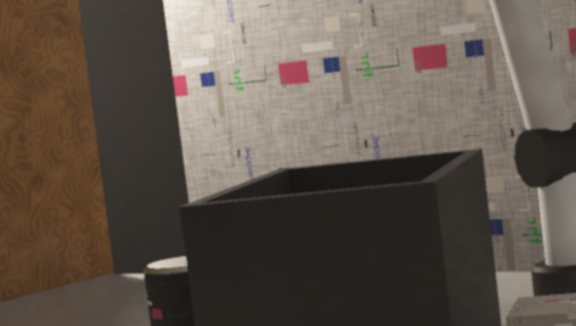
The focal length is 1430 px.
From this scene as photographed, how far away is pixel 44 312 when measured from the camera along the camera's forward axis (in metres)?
1.811

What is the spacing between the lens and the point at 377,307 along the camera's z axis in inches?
42.38

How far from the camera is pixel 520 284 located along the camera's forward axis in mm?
1575

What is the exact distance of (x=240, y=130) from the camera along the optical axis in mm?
2182

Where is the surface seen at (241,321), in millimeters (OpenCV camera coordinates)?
(-36, 122, 1104)

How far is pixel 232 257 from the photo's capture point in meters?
1.101

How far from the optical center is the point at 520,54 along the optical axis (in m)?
1.458

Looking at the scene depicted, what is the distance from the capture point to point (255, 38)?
7.018 ft

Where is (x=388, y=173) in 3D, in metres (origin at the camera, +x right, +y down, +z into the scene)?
(0.095, 0.010, 1.357)

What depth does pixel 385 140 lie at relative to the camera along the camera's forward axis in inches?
79.22

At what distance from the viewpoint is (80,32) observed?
2.086 meters
